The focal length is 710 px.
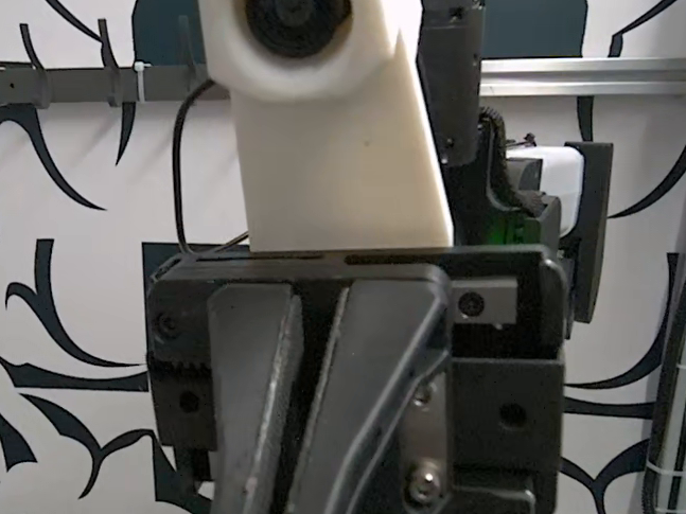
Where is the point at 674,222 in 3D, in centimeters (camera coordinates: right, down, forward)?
(31.1, -2.7, 73.3)

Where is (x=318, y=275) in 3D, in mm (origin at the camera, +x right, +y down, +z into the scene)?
(-6, 4, 155)

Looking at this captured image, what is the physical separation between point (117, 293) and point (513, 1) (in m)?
0.475

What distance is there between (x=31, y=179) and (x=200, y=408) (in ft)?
2.074

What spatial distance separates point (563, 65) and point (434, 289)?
583 mm

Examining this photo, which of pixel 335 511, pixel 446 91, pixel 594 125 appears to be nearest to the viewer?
pixel 335 511

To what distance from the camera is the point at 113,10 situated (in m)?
0.700

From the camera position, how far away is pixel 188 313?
6.50 inches

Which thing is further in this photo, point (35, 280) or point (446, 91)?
point (35, 280)

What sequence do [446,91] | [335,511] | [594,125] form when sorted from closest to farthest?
[335,511] < [446,91] < [594,125]

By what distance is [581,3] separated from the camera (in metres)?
0.692

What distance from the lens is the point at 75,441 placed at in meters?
0.795

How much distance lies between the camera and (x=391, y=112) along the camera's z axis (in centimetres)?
15.9

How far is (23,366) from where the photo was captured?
0.778m

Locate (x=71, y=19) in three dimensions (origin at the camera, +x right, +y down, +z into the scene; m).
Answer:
(-0.275, -0.221, 0.703)

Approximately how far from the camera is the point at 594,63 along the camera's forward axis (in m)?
0.685

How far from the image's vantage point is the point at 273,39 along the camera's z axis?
143 mm

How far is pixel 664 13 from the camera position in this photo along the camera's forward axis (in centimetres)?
69.3

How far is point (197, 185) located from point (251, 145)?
58.1 cm

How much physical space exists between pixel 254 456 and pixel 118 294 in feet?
2.228

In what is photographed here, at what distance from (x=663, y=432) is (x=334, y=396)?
711mm

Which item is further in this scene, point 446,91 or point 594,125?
point 594,125
